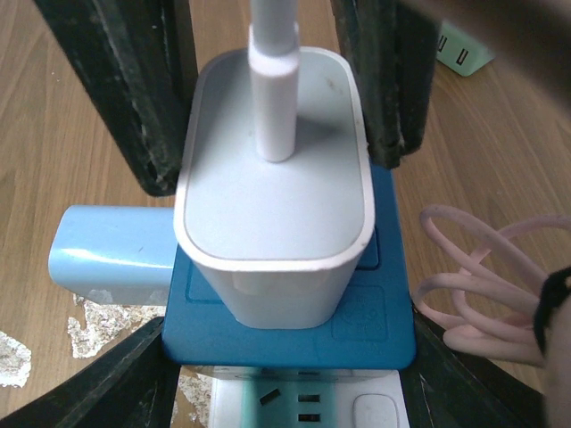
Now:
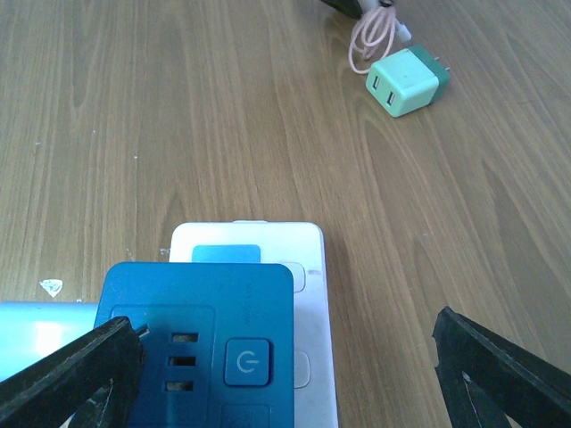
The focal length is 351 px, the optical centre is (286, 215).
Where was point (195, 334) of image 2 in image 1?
moved
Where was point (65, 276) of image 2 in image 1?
hidden
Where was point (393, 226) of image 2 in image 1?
[463, 182]
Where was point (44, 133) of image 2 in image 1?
hidden
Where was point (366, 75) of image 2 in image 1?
hidden
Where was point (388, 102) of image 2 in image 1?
[458, 62]
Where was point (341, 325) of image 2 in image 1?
[413, 275]
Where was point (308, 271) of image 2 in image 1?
hidden
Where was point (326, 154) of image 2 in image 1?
hidden
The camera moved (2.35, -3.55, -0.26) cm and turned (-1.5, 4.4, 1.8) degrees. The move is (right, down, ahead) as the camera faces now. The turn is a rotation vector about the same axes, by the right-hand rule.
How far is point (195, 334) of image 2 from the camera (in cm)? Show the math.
Same point in image 1: it moved, so can't triangulate
Estimated depth ≈ 10.1 cm
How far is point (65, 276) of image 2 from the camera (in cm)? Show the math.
Same point in image 1: hidden, so can't triangulate
Estimated depth ≈ 19.4 cm
